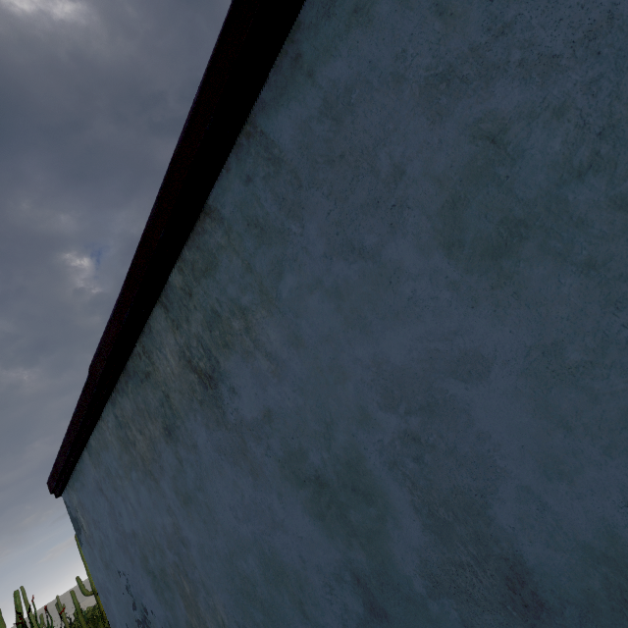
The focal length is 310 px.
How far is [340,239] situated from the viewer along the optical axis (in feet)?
3.99

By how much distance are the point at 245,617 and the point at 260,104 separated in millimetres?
2927

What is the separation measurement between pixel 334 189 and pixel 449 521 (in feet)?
4.22

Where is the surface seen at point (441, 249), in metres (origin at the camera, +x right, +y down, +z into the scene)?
(0.41, -0.21, 1.01)

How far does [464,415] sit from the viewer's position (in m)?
1.04

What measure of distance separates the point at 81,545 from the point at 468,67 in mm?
5972

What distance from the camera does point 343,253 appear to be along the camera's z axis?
1.22 m

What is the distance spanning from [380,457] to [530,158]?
1119 millimetres

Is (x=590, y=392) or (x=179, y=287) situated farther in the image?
(x=179, y=287)

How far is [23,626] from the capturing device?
19250mm

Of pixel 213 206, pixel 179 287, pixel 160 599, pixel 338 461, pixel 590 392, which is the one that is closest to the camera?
pixel 590 392

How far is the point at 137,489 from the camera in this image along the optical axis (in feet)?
8.96

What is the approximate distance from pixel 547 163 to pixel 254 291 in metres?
1.18

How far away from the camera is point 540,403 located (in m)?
0.91

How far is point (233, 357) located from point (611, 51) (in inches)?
67.7

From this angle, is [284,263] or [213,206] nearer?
[284,263]

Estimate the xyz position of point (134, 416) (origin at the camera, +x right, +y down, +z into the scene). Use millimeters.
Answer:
(-1456, 834, 2553)

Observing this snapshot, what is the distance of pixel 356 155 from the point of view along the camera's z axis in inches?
44.4

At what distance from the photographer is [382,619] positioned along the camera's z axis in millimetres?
1366

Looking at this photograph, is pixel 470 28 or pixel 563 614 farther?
pixel 563 614

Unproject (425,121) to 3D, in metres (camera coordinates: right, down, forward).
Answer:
(0.35, -0.60, 0.98)

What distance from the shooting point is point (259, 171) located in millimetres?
1405

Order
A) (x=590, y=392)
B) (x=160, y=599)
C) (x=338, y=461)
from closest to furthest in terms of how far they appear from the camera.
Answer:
(x=590, y=392) → (x=338, y=461) → (x=160, y=599)
